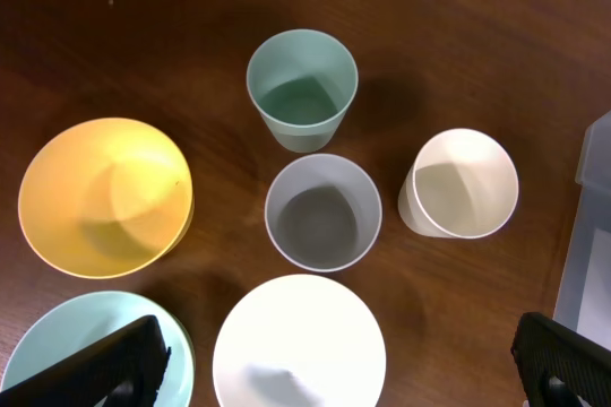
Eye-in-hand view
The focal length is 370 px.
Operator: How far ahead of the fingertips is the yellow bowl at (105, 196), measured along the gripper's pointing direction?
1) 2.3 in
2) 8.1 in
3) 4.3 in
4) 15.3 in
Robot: 2
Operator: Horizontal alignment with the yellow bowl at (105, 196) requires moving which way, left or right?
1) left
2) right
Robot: 1
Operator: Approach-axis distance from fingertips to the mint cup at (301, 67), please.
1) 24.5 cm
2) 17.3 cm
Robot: 1
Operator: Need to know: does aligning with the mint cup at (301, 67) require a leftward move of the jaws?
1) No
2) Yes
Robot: 2
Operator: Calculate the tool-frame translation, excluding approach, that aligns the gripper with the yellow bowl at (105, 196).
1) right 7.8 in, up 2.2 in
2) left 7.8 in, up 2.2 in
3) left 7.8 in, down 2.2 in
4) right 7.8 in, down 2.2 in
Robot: 3
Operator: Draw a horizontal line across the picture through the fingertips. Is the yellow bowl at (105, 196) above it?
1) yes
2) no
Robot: 1
